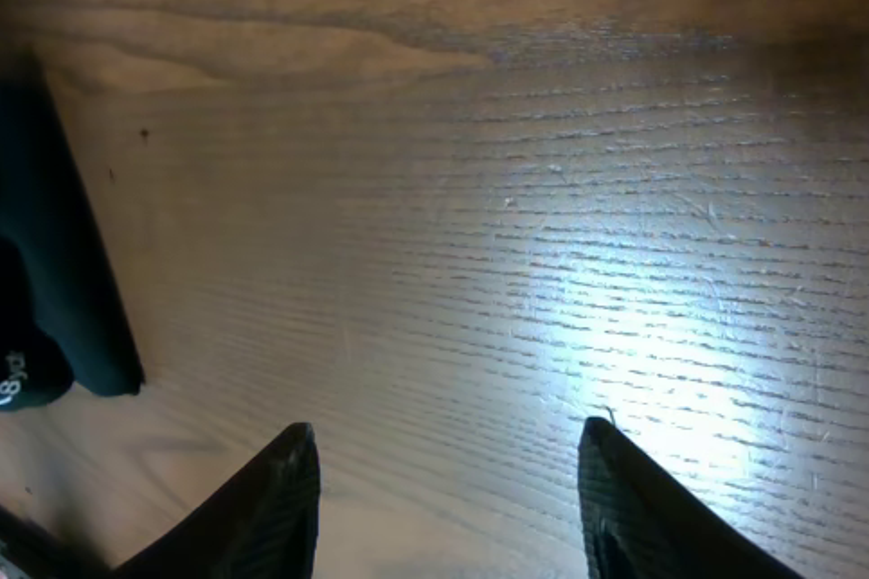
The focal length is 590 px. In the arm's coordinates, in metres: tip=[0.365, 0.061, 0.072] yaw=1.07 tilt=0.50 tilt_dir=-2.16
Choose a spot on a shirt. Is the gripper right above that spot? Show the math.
Shirt: pixel (45, 256)
Where the gripper would land: (591, 277)
Error right in the image ≈ -0.259 m
Error up in the image ≈ -0.040 m, after correcting for the viewing angle (in raw pixels, the point is above the landing spot)
Image right, in the arm's axes = (cos(yaw), sin(yaw)) = (cos(1.07), sin(1.07)) = (0.480, 0.877)
Image up, in the arm's axes = (-sin(yaw), cos(yaw)) = (-0.877, 0.480)
Move = error right × image right + error up × image up = -0.259 × (0.480, 0.877) + (-0.040) × (-0.877, 0.480) = (-0.089, -0.246) m
New position = tip + move = (0.365, 0.061) + (-0.089, -0.246) = (0.276, -0.185) m
Length of the move = √((-0.089)² + (-0.246)²) = 0.262 m
Lined up (within 0.02 m)? 0.262 ≥ 0.02, so no
